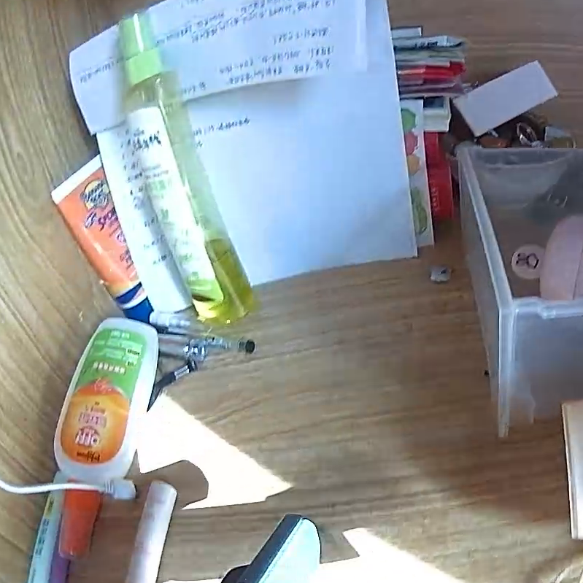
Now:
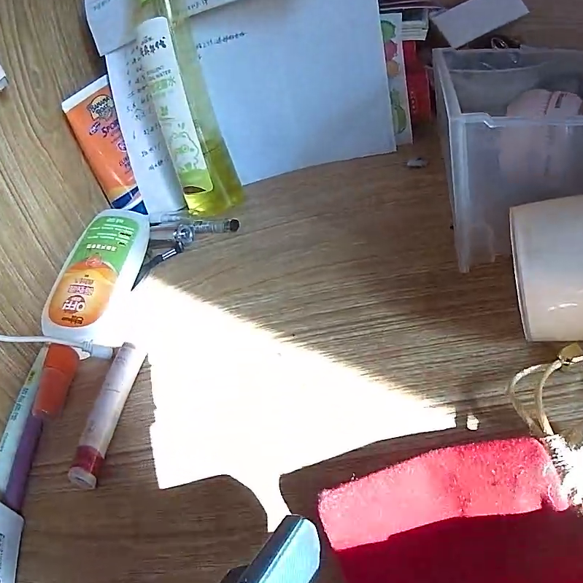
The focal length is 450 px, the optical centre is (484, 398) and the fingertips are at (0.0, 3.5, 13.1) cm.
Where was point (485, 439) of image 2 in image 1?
out of view
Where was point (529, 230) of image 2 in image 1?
out of view
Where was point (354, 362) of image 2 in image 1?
[400, 546]
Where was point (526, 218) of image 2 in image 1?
[580, 423]
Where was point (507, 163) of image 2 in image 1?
[555, 345]
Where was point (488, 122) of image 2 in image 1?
[541, 311]
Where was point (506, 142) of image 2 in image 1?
[556, 329]
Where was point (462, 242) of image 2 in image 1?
[501, 405]
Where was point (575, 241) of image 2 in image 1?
out of view
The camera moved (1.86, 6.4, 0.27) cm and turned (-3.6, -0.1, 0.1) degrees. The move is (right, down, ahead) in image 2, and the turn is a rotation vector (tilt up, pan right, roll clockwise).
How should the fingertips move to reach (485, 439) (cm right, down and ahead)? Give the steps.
Match in image 1: out of view, so can't triangulate
Depth ≈ 15.6 cm
Right of the camera = (x − centre x) × depth ÷ focal length = (485 − 484) × 15.6 ÷ 450 = 0.0 cm
Down from the camera = (y − centre y) × depth ÷ focal length = (439 − 398) × 15.6 ÷ 450 = 1.4 cm
Offset = (right, down, depth) − fingertips = (0.0, 1.4, 15.6) − (0.0, 3.5, 13.1) = (0.0, -2.1, 2.5) cm
Would closing now pinch that exact spot? no
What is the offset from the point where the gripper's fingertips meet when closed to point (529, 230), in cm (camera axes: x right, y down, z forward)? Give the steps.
Match in image 1: out of view, so can't triangulate
Depth ≈ 14.2 cm
Right of the camera ≈ 1.5 cm
Down from the camera ≈ -5.6 cm
Offset = (right, down, depth) − fingertips = (1.5, -5.6, 14.2) − (0.0, 3.5, 13.1) = (1.5, -9.1, 1.1) cm
Would closing now pinch that exact spot? no
